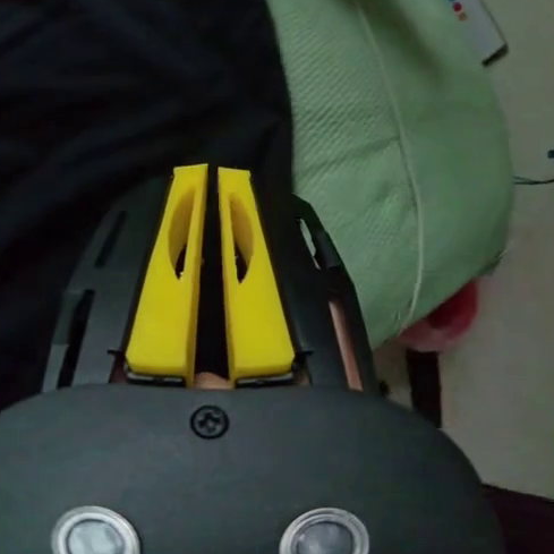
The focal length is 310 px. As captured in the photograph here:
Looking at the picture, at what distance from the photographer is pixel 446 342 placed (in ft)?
2.190

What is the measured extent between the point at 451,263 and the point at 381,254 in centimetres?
13.9

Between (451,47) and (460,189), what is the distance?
24.3 cm

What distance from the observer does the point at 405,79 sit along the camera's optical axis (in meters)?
0.308

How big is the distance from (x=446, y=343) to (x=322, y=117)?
2.004ft

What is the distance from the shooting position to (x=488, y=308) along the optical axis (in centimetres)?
77.8

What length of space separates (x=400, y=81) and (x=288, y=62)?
0.156 meters

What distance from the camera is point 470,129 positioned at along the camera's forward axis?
0.379 metres

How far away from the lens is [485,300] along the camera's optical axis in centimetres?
77.8

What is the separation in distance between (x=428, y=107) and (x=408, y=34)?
10.8 centimetres

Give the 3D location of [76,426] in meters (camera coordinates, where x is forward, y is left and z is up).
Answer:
(0.048, 0.033, -0.029)

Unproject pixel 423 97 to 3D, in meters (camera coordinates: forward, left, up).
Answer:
(0.323, -0.188, 0.201)

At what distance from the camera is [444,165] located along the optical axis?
0.343 meters

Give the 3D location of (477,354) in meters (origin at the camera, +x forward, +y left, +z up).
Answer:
(0.840, -0.576, -0.255)

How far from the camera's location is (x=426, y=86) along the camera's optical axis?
12.90 inches

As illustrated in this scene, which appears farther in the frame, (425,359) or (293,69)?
(425,359)

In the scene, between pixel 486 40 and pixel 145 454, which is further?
pixel 486 40

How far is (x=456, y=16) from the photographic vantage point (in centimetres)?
41.2

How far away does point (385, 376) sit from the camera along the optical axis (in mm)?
973

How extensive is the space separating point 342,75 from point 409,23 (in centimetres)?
19.5

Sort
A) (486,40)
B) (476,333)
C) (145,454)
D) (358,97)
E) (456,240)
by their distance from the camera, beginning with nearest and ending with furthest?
(145,454) < (358,97) < (456,240) < (486,40) < (476,333)

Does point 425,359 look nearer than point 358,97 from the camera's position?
No

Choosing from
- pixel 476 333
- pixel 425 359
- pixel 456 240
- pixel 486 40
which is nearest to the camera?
pixel 456 240
